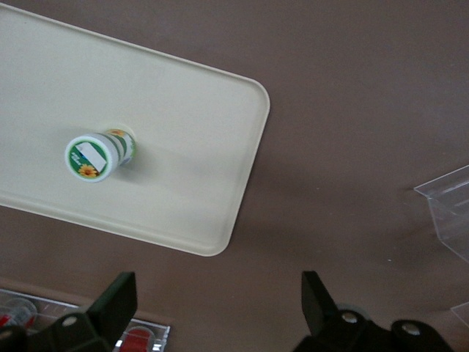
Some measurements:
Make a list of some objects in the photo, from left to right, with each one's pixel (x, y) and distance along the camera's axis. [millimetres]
1. clear plastic container: [47, 310], 471 mm
2. white green plastic bottle: [92, 157], 319 mm
3. beige tray: [197, 128], 393 mm
4. clear plastic container: [447, 195], 424 mm

